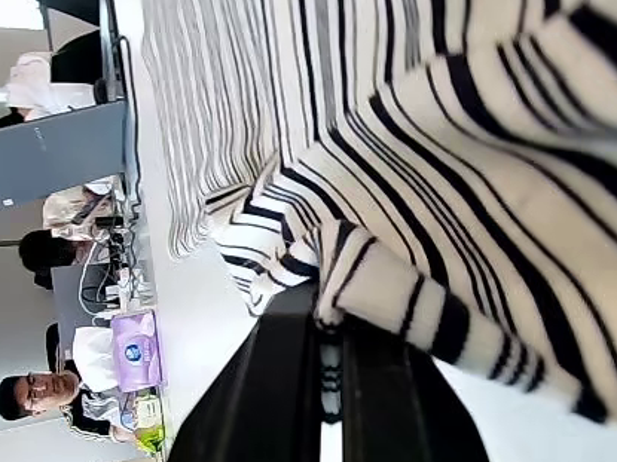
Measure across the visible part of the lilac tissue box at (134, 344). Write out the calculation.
True span ≈ 12.1 cm
Endpoints: (130, 315), (141, 388)
Span in pixels = sqrt((141 - 130)^2 + (388 - 315)^2) = 74 px
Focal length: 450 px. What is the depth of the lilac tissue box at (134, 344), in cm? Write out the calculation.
Distance from the camera = focal length * true span / span in pixels = 450 * 12.1 / 74 = 73.6 cm
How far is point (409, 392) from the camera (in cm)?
6.2
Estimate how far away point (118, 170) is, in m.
0.946
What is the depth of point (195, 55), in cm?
26.5
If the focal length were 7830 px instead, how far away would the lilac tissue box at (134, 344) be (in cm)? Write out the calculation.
Distance from the camera = focal length * true span / span in pixels = 7830 * 12.1 / 74 = 1280.3 cm
